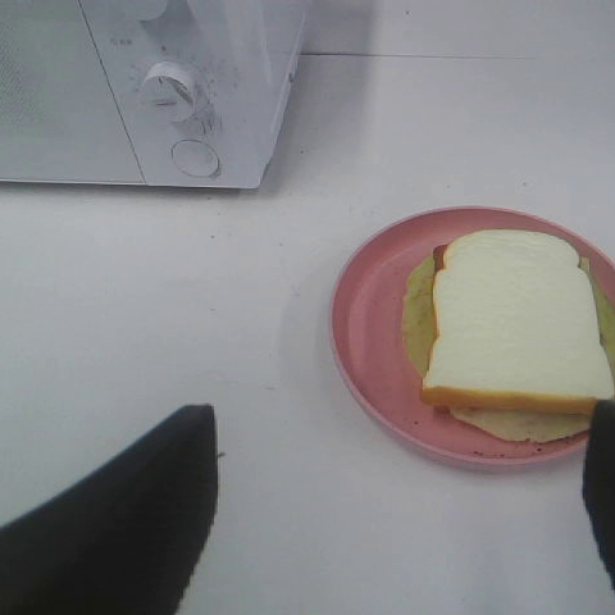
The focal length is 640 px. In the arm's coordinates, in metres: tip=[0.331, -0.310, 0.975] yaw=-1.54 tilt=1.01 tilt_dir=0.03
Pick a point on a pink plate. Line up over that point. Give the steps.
Pink plate: at (381, 377)
Where the gripper would land: below the picture
Gap right in the picture ~ -0.005 m
Gap up in the picture ~ 0.155 m
Picture right, in the arm's axes = (cos(yaw), sin(yaw)) = (cos(-1.54), sin(-1.54)) = (0.031, -1.000)
Picture up, in the arm's axes = (-sin(yaw), cos(yaw)) = (1.000, 0.031)
Move = gap right * picture right + gap up * picture up = -0.005 * (0.031, -1.000) + 0.155 * (1.000, 0.031) = (0.155, 0.010) m
New position = tip + move = (0.331, -0.310) + (0.155, 0.010) = (0.486, -0.300) m
Length of the move = sqrt(0.155**2 + 0.010**2) = 0.155 m
Already lined up (within 0.02 m)? 0.155 >= 0.02, so no
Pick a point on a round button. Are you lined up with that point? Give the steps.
Round button: at (195, 159)
Where the gripper would land: below the picture
Gap right in the picture ~ -0.152 m
Gap up in the picture ~ 0.334 m
Picture right, in the arm's axes = (cos(yaw), sin(yaw)) = (cos(-1.54), sin(-1.54)) = (0.031, -1.000)
Picture up, in the arm's axes = (-sin(yaw), cos(yaw)) = (1.000, 0.031)
Move = gap right * picture right + gap up * picture up = -0.152 * (0.031, -1.000) + 0.334 * (1.000, 0.031) = (0.329, 0.162) m
New position = tip + move = (0.331, -0.310) + (0.329, 0.162) = (0.660, -0.148) m
Length of the move = sqrt(0.329**2 + 0.162**2) = 0.367 m
Lined up (within 0.02 m)? 0.367 >= 0.02, so no
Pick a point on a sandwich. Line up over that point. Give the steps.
Sandwich: at (518, 342)
Where the gripper would land: below the picture
Gap right in the picture ~ 0.078 m
Gap up in the picture ~ 0.156 m
Picture right, in the arm's axes = (cos(yaw), sin(yaw)) = (cos(-1.54), sin(-1.54)) = (0.031, -1.000)
Picture up, in the arm's axes = (-sin(yaw), cos(yaw)) = (1.000, 0.031)
Move = gap right * picture right + gap up * picture up = 0.078 * (0.031, -1.000) + 0.156 * (1.000, 0.031) = (0.158, -0.073) m
New position = tip + move = (0.331, -0.310) + (0.158, -0.073) = (0.489, -0.383) m
Length of the move = sqrt(0.158**2 + (-0.073)**2) = 0.174 m
Already lined up (within 0.02 m)? 0.174 >= 0.02, so no
